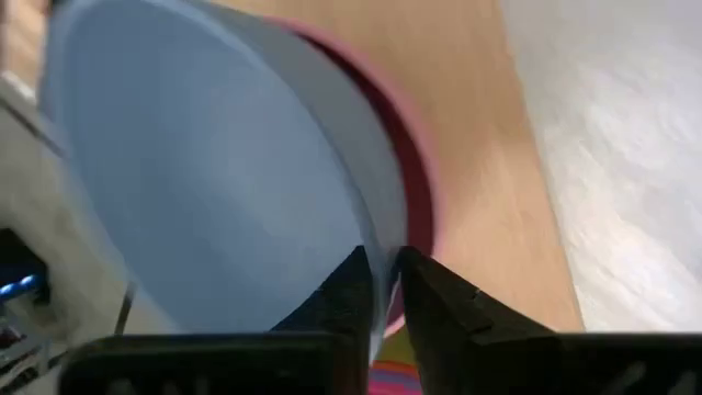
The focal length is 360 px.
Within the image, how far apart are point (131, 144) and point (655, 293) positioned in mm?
404

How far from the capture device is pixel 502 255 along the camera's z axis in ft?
0.637

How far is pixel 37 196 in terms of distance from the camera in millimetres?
2536

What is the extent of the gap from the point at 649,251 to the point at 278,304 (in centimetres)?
31.3

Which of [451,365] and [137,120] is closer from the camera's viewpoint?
[451,365]

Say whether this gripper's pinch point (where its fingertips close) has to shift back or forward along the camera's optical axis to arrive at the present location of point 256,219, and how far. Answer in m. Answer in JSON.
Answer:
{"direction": "forward", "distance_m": 0.066}

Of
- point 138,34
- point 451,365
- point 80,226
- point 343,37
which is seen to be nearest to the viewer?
point 451,365

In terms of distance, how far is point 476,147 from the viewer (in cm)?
18.2

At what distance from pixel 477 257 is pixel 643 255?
0.664 ft

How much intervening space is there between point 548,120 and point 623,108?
52mm

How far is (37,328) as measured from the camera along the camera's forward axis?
2878mm

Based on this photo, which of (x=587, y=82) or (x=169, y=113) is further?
(x=587, y=82)

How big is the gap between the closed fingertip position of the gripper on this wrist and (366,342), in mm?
38

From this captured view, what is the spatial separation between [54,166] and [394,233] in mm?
2975

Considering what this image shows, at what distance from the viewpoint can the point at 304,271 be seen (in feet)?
0.550

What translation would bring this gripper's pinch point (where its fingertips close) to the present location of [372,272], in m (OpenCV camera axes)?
(-0.006, -0.002, -0.022)

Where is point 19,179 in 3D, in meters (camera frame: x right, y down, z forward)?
(-2.442, -0.164, 2.559)

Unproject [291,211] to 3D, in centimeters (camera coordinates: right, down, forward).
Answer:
(-3.0, 0.4, 16.6)

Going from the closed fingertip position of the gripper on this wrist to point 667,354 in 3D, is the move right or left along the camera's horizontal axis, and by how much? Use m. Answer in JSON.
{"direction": "right", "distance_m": 0.021}

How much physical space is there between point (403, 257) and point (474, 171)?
0.104 meters

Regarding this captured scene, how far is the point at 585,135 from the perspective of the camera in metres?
0.290

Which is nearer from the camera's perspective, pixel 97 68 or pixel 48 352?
pixel 97 68

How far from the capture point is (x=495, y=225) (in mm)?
191

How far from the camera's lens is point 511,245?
191 mm

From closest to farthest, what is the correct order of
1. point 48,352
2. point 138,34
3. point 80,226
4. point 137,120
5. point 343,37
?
point 138,34, point 137,120, point 343,37, point 80,226, point 48,352

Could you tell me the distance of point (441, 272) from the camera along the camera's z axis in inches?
3.35

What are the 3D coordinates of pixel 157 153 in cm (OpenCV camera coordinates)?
(-9.1, -2.3, 16.3)
